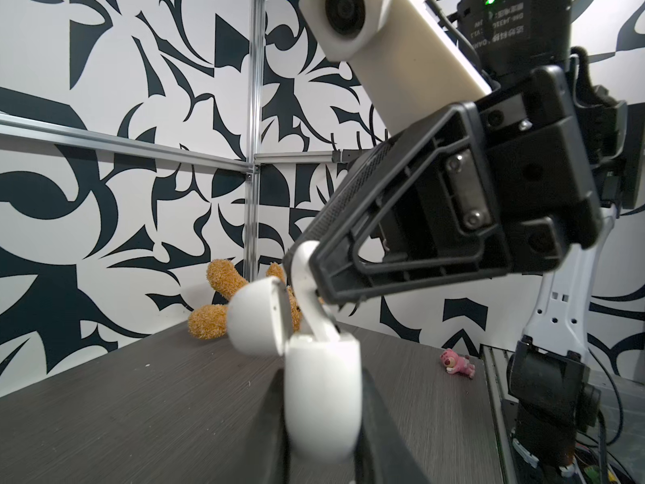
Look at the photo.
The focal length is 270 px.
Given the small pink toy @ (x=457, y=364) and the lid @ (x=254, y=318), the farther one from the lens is the small pink toy.
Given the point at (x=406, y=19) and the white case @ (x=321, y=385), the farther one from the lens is the point at (x=406, y=19).
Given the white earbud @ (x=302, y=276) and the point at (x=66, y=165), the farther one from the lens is the point at (x=66, y=165).
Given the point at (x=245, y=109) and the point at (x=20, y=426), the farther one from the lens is the point at (x=245, y=109).
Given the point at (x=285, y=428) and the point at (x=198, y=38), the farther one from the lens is the point at (x=198, y=38).
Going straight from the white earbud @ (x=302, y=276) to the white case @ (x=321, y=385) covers 1.1 inches.
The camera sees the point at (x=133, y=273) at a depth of 25.1 inches.
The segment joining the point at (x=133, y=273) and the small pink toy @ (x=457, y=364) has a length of 29.3 inches.
